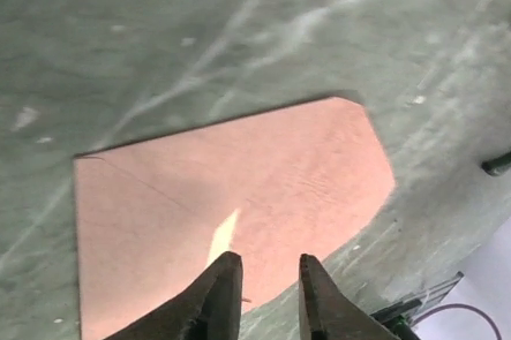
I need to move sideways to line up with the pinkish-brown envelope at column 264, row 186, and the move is 0.6 cm to the left.
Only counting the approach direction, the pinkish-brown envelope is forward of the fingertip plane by 7.1 cm.
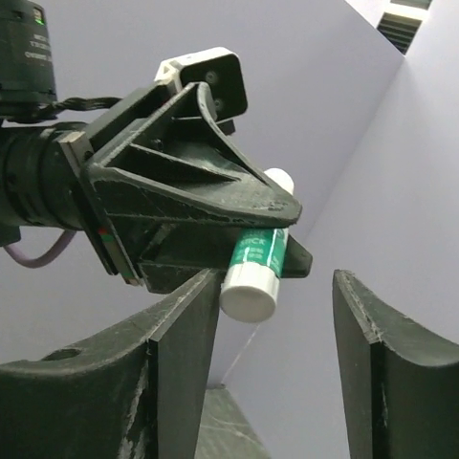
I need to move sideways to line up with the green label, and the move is 0.6 cm to the left.
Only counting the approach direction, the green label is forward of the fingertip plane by 1.1 cm.
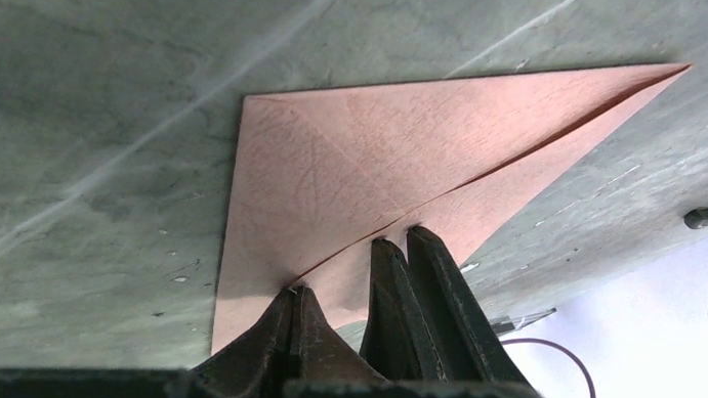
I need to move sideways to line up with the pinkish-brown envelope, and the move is 1.8 cm to the right.
